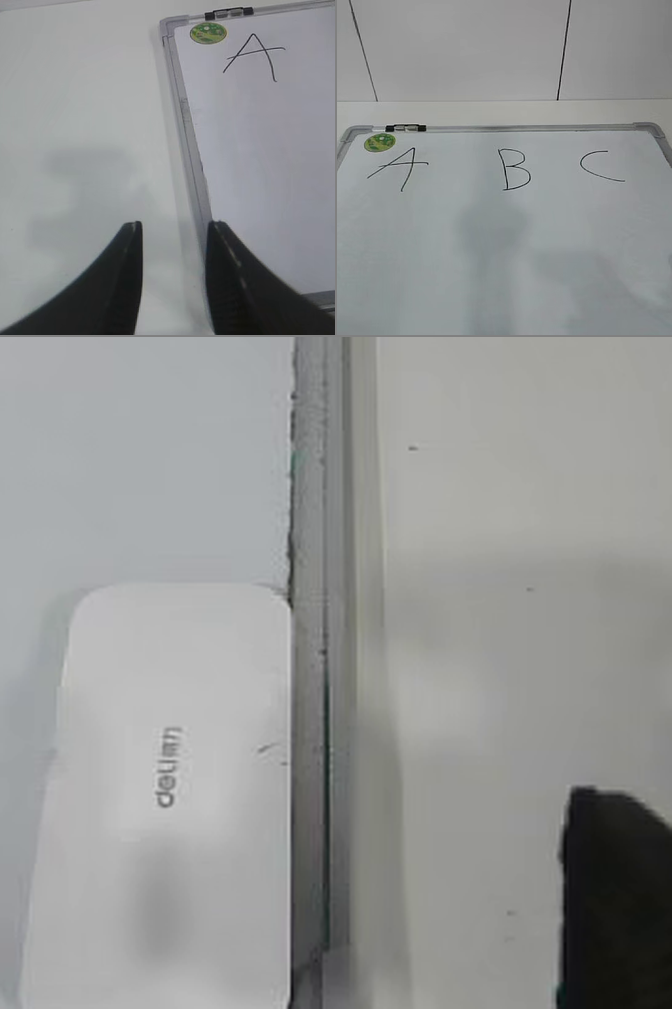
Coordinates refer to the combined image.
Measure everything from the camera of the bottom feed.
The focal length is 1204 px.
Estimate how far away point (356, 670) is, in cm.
36.2
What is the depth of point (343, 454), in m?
0.406
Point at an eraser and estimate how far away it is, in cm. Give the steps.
Pixel: (166, 818)
Edges: (40, 823), (288, 826)
Size in pixels = sqrt((288 - 40)^2 + (826 - 823)^2) = 248 px
Physical size ≈ 6.1 cm
Depth = focal length * physical size / size in pixels = 1204 * 6.1 / 248 = 29.6 cm
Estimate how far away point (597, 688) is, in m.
0.359
